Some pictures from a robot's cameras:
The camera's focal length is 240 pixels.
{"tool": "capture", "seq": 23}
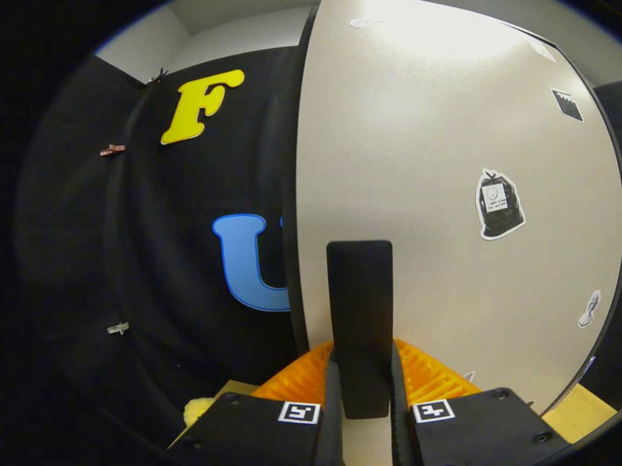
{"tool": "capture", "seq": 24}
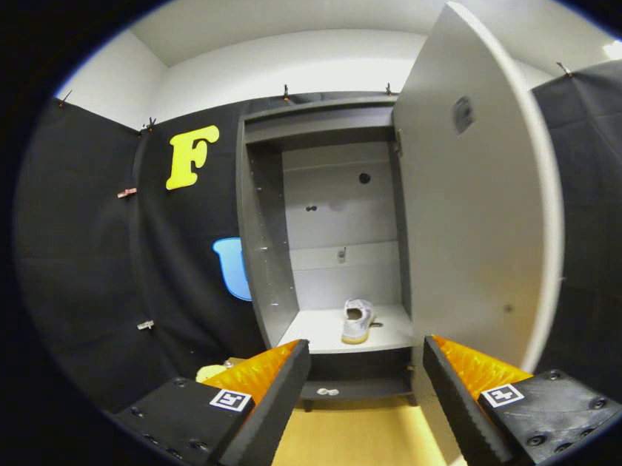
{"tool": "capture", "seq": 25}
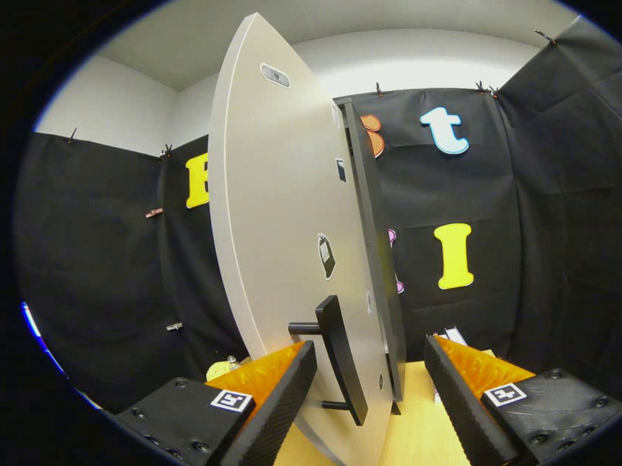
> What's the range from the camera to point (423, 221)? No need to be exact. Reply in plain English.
Roughly 910 mm.
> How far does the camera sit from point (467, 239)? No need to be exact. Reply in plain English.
The depth is 858 mm.
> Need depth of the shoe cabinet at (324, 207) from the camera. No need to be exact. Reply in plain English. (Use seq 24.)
The shoe cabinet at (324, 207) sits about 763 mm away.
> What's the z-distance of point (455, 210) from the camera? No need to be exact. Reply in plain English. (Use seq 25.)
That's 873 mm.
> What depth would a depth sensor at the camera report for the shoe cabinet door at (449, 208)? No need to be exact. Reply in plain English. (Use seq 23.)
Looks like 142 mm.
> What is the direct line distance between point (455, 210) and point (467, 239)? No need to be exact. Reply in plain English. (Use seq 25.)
Straight line: 153 mm.
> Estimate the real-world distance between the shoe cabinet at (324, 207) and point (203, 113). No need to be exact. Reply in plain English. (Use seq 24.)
Straight line: 904 mm.
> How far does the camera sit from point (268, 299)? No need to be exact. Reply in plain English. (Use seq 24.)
Approximately 563 mm.
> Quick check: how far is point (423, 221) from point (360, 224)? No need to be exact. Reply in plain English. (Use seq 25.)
588 mm or so.
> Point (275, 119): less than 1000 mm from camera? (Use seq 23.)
Yes
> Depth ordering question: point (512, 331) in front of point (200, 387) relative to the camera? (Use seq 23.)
Yes
